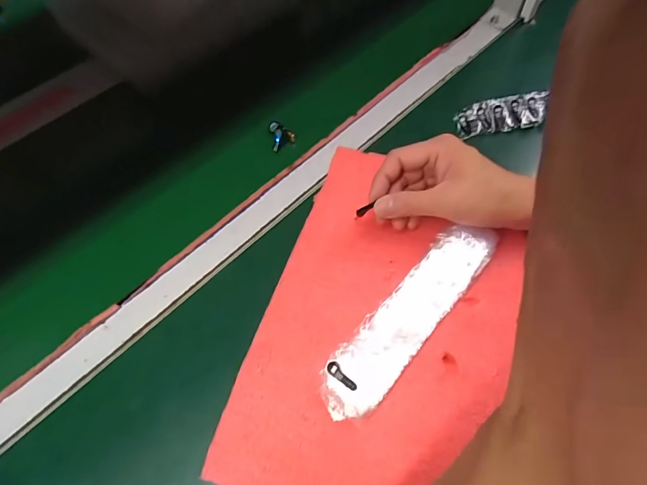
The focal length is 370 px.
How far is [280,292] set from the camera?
0.351 m

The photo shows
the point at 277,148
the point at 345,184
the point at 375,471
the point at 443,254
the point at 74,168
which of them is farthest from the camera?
the point at 74,168

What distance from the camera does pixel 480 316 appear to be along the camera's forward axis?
331 millimetres

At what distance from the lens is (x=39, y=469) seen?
289 mm

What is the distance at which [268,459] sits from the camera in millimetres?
281

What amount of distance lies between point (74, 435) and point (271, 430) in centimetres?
16.9

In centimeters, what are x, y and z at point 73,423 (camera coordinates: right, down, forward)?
(-21.3, 15.4, 30.8)

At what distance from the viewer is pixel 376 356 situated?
29.8 centimetres

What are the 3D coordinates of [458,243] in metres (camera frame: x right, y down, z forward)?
(0.124, 0.001, 0.341)

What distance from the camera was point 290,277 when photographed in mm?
359

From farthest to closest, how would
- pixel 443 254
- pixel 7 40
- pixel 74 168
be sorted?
pixel 74 168 > pixel 7 40 > pixel 443 254

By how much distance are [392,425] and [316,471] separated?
0.068 metres

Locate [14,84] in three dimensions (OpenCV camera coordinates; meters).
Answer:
(-0.594, -0.303, 0.716)

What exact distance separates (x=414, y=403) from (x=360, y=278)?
0.118m

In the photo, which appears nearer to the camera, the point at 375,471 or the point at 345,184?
the point at 375,471

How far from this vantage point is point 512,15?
55.6 centimetres

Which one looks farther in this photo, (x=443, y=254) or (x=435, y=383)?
(x=443, y=254)

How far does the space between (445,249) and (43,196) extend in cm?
89.6

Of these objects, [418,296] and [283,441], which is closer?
[283,441]

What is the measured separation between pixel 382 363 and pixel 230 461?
140 mm

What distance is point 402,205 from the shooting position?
334 mm

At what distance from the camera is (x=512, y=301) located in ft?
1.096

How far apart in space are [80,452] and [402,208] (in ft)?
1.122
